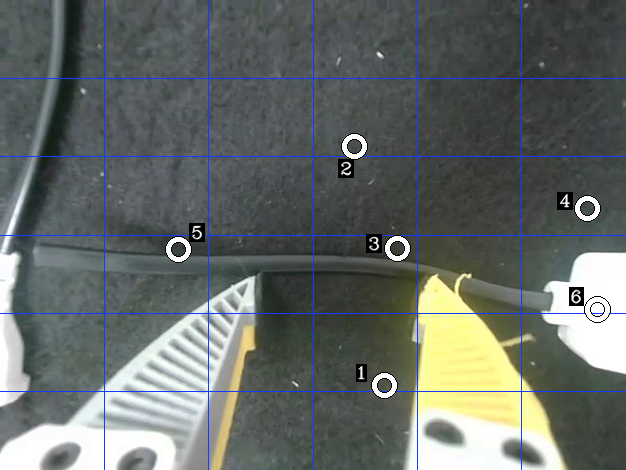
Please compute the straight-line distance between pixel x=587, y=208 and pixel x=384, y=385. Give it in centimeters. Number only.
7
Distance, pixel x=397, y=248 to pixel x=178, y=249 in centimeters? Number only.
6
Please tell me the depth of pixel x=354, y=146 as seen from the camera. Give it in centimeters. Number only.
12
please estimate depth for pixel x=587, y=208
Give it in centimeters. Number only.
12
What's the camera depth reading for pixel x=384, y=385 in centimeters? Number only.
13
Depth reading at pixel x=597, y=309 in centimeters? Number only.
11
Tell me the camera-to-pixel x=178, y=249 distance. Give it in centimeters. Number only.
12
